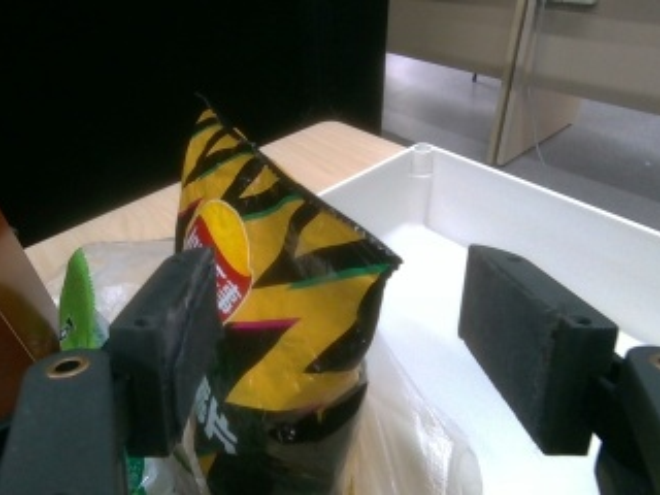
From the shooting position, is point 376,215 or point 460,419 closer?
point 460,419

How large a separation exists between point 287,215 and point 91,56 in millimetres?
1196

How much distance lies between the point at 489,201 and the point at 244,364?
303 mm

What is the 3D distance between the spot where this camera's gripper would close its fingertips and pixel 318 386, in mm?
38

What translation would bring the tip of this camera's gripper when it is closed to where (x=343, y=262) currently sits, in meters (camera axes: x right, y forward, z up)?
(0.002, 0.005, 0.005)

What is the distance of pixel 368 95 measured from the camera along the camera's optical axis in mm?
1441

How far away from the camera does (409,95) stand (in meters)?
2.442

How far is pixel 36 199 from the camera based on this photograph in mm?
1144

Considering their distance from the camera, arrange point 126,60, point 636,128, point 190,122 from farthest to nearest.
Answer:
point 636,128, point 190,122, point 126,60

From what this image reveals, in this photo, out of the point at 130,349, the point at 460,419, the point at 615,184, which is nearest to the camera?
the point at 130,349

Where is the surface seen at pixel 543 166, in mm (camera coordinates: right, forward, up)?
(833, 1811, 320)

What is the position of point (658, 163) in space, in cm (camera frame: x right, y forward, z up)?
(125.3, 178.9, 32.0)

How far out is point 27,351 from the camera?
0.543ft

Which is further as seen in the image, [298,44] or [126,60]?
[298,44]

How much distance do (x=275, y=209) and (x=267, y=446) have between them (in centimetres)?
8.1

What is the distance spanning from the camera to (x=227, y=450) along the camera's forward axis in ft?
0.522

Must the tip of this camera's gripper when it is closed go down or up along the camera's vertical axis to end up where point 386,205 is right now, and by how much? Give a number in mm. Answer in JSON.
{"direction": "up", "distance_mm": 49}

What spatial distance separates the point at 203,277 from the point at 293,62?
1.514m

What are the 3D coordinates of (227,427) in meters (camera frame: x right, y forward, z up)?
(-0.036, 0.156, -0.064)

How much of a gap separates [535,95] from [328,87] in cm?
80.6

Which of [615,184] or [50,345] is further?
[615,184]

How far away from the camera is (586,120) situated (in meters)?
2.096

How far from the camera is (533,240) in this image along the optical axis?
1.236 ft

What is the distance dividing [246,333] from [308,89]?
1509 millimetres

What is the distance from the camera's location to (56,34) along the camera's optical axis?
100.6 cm

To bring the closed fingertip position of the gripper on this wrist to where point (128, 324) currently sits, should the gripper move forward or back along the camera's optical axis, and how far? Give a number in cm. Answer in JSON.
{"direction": "back", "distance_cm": 4.6}

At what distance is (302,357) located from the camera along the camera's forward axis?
0.437 feet
